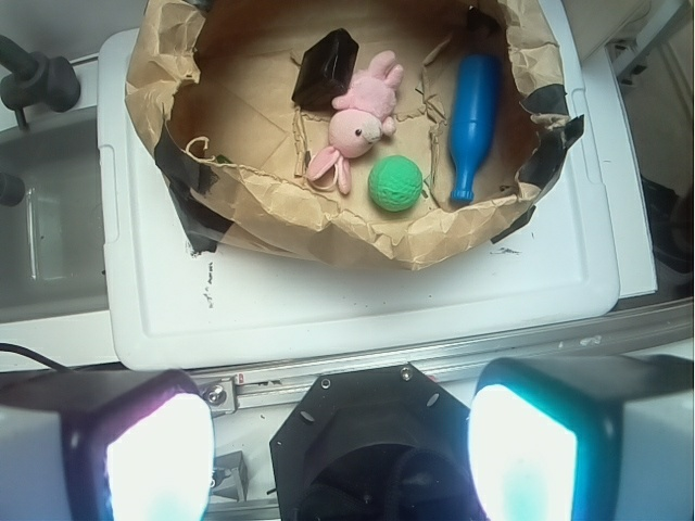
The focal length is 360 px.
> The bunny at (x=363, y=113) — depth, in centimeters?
Maybe 26.2 centimetres.
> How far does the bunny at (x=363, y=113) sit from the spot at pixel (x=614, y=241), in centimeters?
Straight line: 23.2 centimetres.
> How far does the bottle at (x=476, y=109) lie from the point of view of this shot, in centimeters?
I'd estimate 26.2 centimetres.
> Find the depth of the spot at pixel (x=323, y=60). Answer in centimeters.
I'd say 25.6 centimetres.
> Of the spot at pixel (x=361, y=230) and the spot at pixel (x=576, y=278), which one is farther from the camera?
The spot at pixel (x=576, y=278) is more distant.
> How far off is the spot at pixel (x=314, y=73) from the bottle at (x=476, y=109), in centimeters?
roughly 12.4 centimetres
